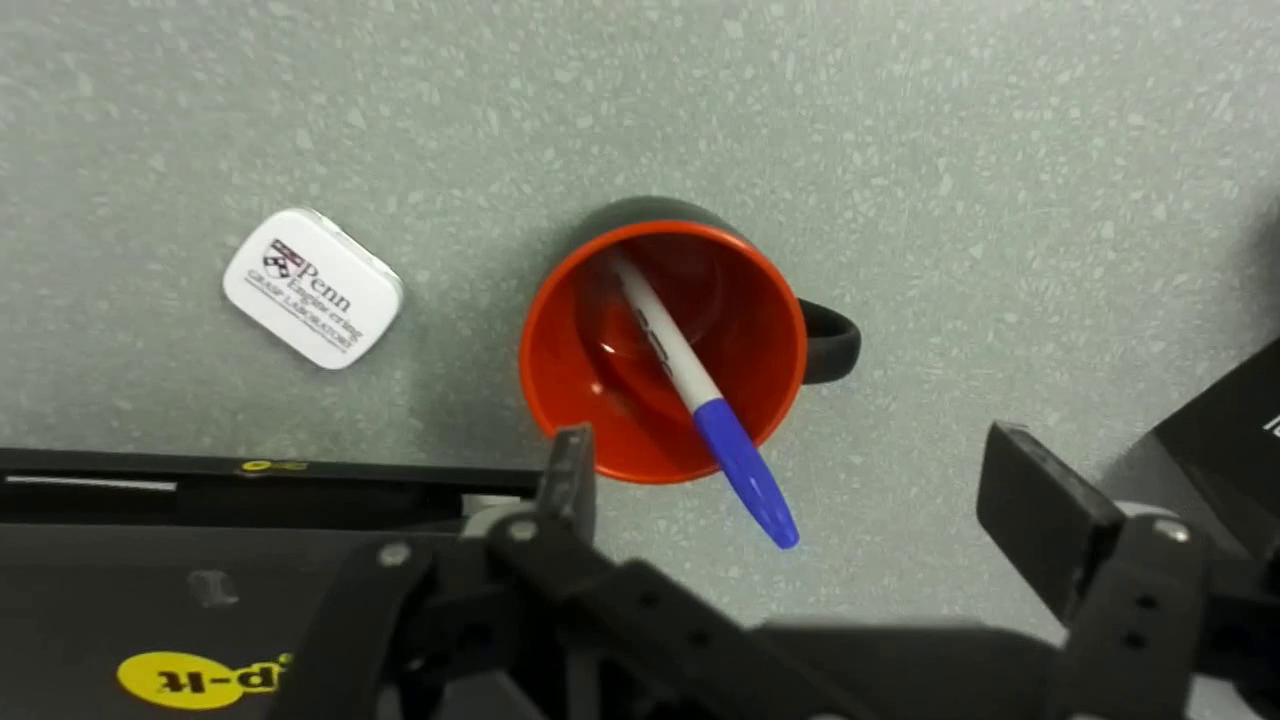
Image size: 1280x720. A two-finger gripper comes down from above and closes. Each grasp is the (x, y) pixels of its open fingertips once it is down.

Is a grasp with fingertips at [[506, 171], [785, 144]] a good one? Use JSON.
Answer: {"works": false, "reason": "slips"}

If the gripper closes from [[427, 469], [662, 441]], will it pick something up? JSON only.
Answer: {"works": false, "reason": "finger_hits_object"}

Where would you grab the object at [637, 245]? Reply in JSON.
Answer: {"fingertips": [[539, 454], [798, 431]]}

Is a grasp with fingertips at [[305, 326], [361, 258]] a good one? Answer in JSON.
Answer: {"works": false, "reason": "too_narrow"}

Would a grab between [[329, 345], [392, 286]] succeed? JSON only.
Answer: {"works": false, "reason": "too_narrow"}

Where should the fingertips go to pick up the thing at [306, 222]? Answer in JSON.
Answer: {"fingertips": [[232, 215], [405, 348]]}

